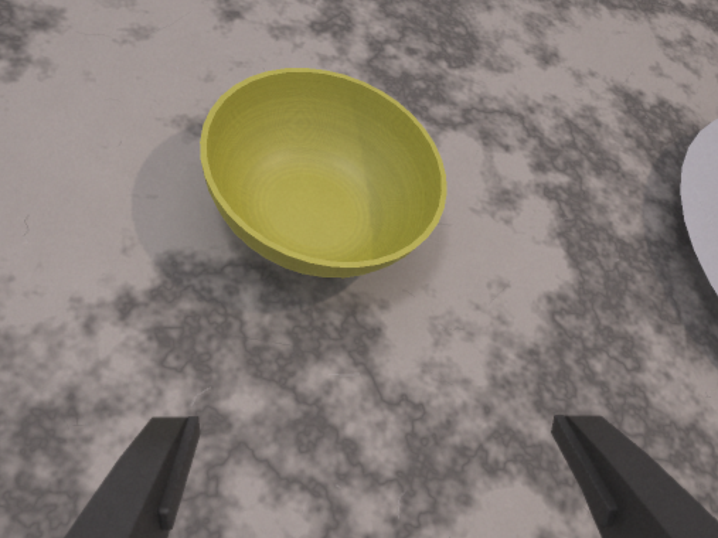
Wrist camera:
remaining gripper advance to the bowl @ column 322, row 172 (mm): 263
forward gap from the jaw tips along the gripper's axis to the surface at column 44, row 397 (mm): 131
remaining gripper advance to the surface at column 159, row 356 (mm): 157
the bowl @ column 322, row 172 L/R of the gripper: left
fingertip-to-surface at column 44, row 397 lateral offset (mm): 132 to the left
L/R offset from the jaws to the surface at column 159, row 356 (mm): 88 to the left
